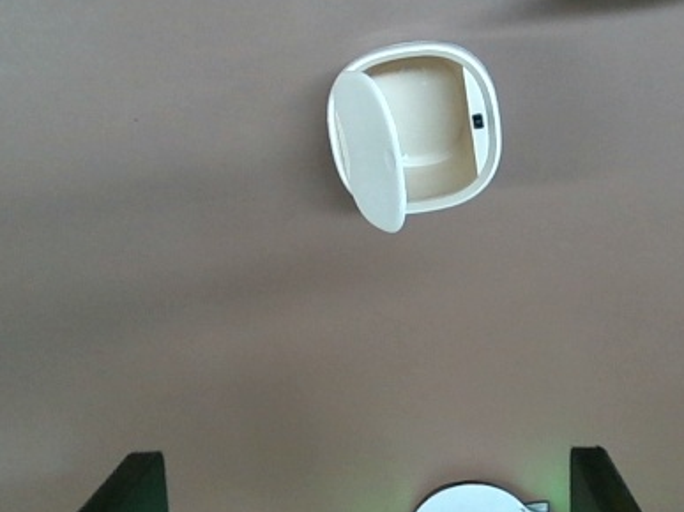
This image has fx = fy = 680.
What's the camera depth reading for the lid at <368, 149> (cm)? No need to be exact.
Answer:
52 centimetres
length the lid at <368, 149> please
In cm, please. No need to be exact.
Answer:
12 centimetres
